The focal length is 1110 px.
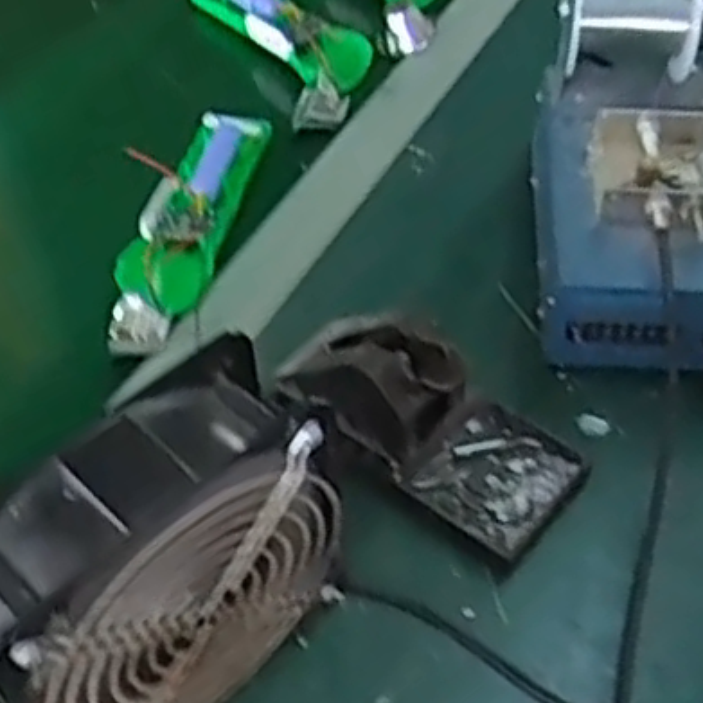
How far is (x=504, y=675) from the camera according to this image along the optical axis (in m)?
0.467

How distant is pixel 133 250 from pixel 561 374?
0.784 ft

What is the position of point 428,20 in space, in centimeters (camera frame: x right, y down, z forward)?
(5.0, -21.4, 72.4)

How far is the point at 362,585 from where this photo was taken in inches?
19.57

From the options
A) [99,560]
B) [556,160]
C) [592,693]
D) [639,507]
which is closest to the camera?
[99,560]

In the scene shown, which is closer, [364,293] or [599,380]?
[599,380]

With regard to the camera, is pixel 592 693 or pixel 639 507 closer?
pixel 592 693

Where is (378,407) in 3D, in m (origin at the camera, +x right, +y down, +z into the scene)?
(0.013, 0.026, 0.518)

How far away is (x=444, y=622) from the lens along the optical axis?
19.07 inches

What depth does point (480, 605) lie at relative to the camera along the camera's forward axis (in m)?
0.489

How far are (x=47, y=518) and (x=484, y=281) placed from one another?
307mm

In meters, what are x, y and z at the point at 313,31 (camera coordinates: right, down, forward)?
(-0.024, -0.202, 0.710)

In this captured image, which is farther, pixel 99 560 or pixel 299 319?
pixel 299 319

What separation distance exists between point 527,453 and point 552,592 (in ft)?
0.227

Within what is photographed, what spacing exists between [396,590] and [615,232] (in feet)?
0.654

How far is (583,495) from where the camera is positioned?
0.520 meters

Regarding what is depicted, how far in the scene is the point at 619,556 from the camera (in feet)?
1.632

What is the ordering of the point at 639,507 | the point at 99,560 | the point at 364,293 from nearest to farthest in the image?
the point at 99,560
the point at 639,507
the point at 364,293

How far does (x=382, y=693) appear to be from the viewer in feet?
1.536

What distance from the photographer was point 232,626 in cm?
43.5

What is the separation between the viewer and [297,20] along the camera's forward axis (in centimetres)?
71.7

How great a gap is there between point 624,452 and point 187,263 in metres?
0.259

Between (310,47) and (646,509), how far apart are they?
37.1 cm
